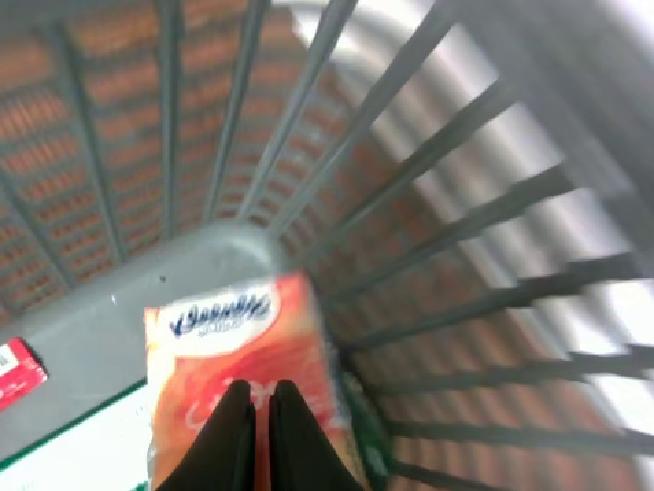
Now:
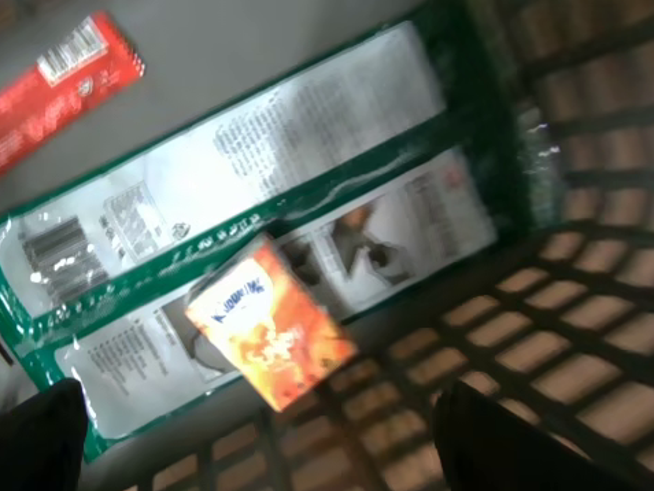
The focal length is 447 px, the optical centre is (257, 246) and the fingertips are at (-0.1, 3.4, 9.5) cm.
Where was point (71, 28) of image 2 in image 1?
out of view
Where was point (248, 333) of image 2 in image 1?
out of view
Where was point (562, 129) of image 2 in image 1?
[376, 392]
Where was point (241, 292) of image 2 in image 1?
out of view
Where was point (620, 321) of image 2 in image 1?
out of view
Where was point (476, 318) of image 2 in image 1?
out of view
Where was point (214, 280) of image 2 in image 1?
out of view
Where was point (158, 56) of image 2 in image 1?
[59, 365]
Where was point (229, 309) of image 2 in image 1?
out of view
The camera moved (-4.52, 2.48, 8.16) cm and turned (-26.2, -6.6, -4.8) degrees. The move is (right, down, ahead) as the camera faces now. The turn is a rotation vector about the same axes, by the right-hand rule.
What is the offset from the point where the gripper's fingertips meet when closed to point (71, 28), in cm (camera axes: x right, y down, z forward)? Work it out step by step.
Same point in image 1: out of view, so can't triangulate
Depth by eye ~ 21.0 cm
Right of the camera ~ -8.8 cm
Down from the camera ~ -10.4 cm
From the fingertips = (right, down, depth) - fingertips = (-8.8, -10.4, 21.0) - (-0.1, 3.4, 9.5) = (-8.7, -13.8, 11.5) cm
If I closed now, would that point be between the fingertips? no
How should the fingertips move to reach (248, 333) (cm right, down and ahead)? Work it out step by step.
Same point in image 1: out of view, so can't triangulate
Depth by eye ~ 21.7 cm
Right of the camera = (x - centre x) * depth / focal length = (248 - 257) * 21.7 / 447 = -0.4 cm
Down from the camera = (y - centre y) * depth / focal length = (333 - 246) * 21.7 / 447 = 4.2 cm
From the fingertips = (right, down, depth) - fingertips = (-0.4, 4.2, 21.7) - (-0.1, 3.4, 9.5) = (-0.3, 0.8, 12.2) cm
If I closed now, would that point be between the fingertips? no
